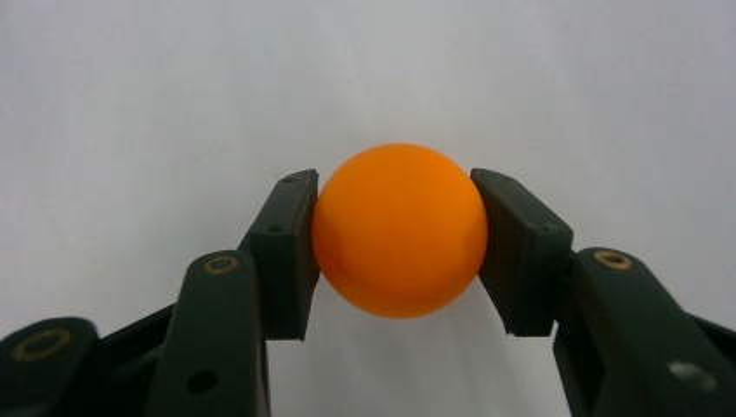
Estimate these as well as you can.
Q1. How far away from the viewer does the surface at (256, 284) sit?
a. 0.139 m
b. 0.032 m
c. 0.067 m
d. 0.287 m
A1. c

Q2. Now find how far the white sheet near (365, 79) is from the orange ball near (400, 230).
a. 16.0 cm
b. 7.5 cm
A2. b

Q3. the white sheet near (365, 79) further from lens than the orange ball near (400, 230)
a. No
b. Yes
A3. b

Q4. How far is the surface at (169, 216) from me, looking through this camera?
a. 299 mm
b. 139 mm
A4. b

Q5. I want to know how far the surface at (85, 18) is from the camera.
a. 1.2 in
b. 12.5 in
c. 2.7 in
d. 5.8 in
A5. d

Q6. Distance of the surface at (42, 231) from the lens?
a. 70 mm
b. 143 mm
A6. b

